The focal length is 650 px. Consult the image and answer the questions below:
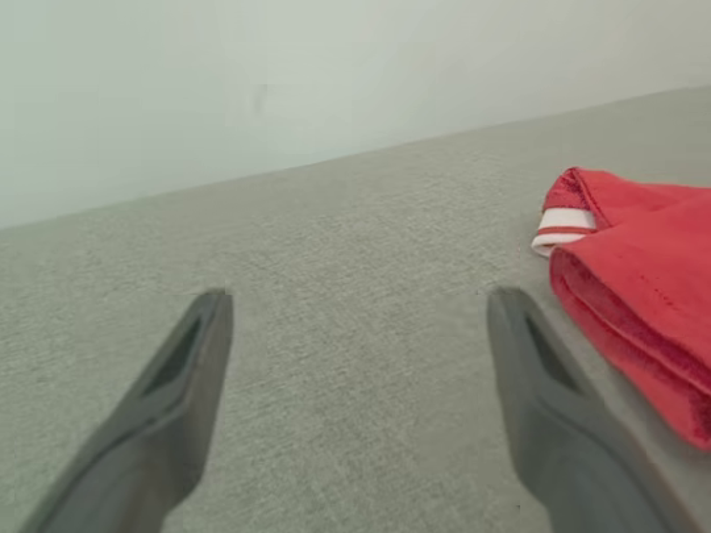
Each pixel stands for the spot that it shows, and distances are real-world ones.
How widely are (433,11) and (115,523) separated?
0.570m

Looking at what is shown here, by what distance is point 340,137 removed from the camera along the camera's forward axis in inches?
22.73

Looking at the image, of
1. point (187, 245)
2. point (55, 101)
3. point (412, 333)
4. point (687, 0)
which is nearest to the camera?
point (412, 333)

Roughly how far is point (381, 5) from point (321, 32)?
5.8 centimetres

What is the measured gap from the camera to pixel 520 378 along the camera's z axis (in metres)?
0.090

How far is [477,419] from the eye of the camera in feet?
0.661

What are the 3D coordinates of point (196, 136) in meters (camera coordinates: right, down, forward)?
(-0.126, -0.104, 0.514)

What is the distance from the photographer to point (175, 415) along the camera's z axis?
0.078 meters

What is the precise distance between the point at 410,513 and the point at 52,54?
1.348 feet

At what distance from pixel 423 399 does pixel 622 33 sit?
61.8 cm

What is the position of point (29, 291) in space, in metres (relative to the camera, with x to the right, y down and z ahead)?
(-0.136, 0.011, 0.263)

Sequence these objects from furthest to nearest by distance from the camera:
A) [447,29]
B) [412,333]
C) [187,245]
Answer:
[447,29], [187,245], [412,333]

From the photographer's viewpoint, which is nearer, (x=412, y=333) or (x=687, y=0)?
(x=412, y=333)

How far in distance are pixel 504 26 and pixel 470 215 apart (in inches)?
14.22

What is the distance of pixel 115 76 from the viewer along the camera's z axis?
18.35 inches

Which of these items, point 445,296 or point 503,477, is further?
point 445,296

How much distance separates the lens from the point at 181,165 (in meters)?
0.517

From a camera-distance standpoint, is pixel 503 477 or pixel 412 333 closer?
pixel 503 477

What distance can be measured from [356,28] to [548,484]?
1.682 feet

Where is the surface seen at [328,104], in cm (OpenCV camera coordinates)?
(-2.3, -14.0, 55.8)

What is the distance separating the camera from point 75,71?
452mm

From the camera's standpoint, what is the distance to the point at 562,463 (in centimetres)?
7.9

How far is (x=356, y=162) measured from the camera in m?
0.397
